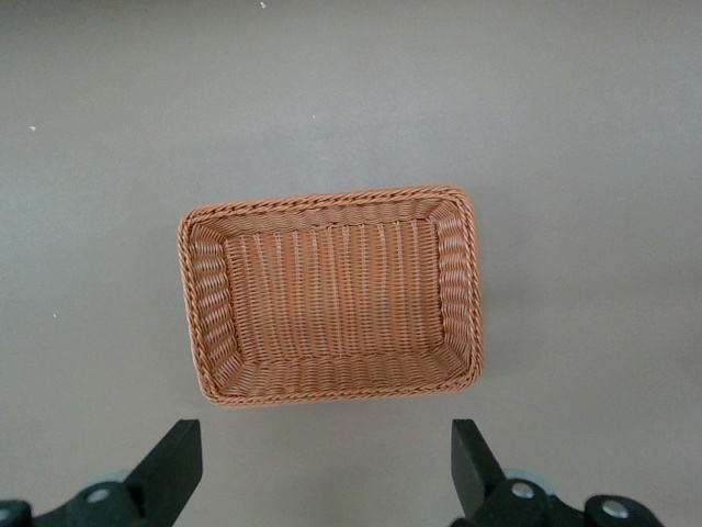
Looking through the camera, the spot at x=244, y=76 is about 52.5 centimetres away.
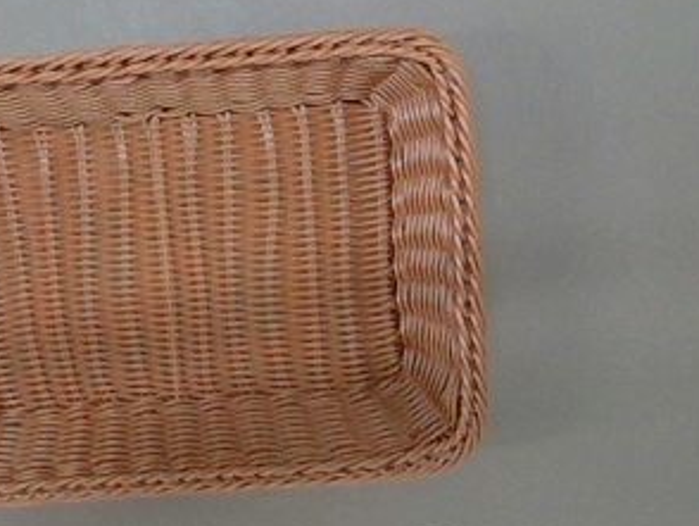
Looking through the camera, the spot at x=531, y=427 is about 59.5 centimetres away.
